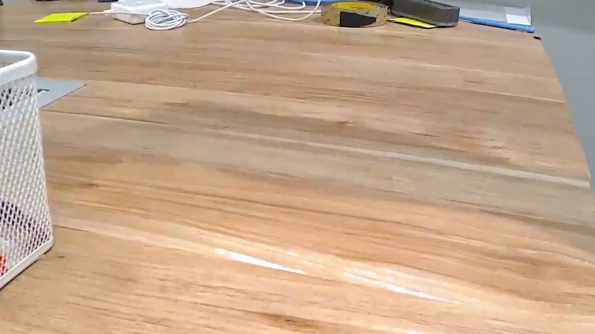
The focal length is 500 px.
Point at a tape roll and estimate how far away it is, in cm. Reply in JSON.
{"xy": [341, 15], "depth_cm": 80.1}
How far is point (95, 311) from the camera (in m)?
0.245
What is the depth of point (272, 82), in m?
0.547
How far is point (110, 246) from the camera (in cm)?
29.2
